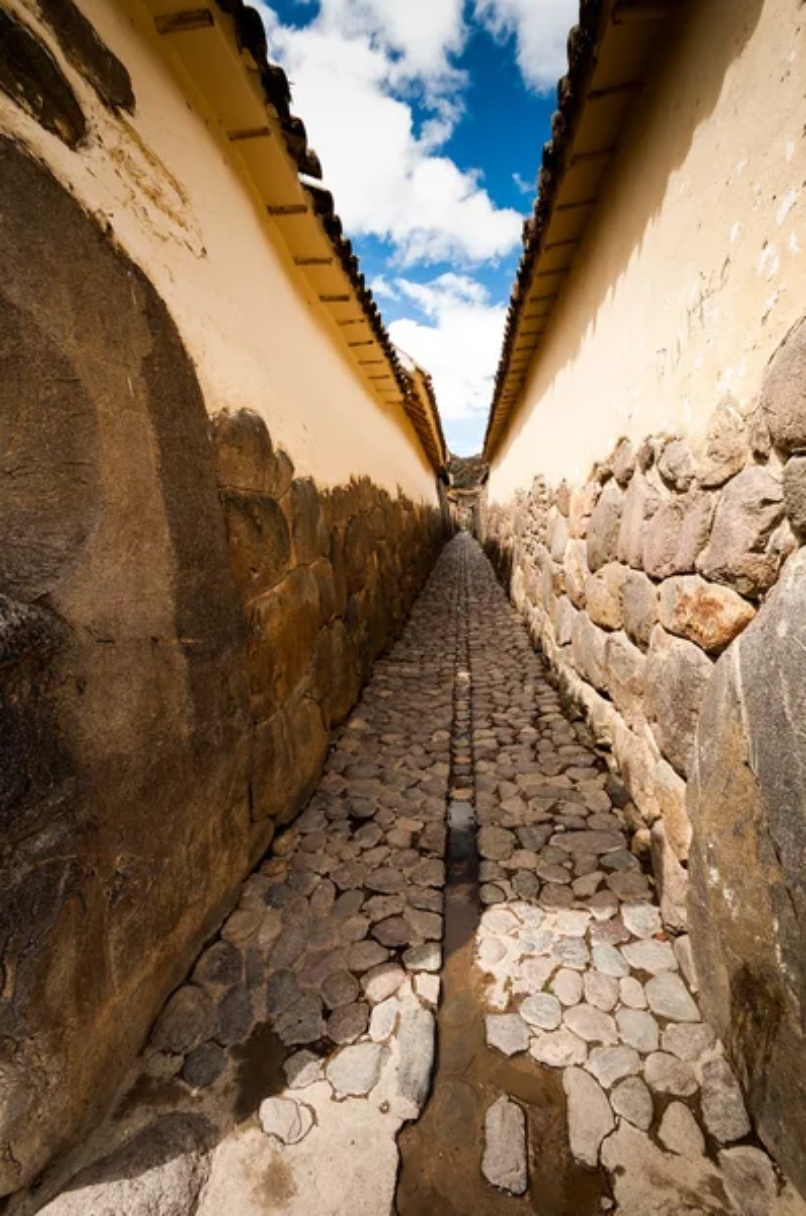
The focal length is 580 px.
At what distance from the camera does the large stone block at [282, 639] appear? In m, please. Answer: Around 2.27 m.
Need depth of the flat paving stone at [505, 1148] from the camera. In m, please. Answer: Somewhere near 1.29 m.
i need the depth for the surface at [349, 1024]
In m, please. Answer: Maybe 1.53 m.
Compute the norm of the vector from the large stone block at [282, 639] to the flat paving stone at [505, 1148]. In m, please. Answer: Looks like 1.61 m.
